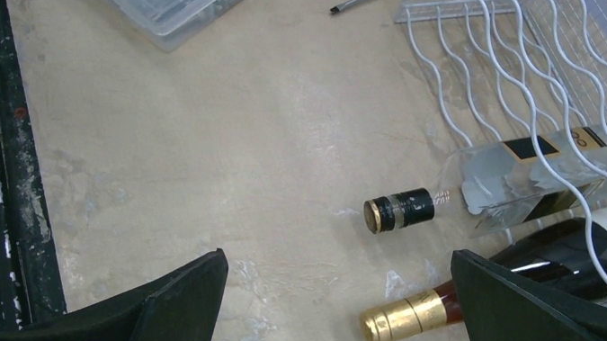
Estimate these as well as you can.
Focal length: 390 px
Which direction, left or right, would the bottle at (548, 256) need to go to end up on the other side of the gold foil cap at (413, 315) as seen by the camera?
Left
Wedging a spacer between the gold foil cap at (413, 315) and the bottle at (548, 256), should it be placed just left or right of the gold foil cap at (413, 315) in the image?
Right
Tearing strips off a print of this image starting at its bottom, which of the bottle at (548, 256) or the gold foil cap at (413, 315) is torn away first?
The gold foil cap
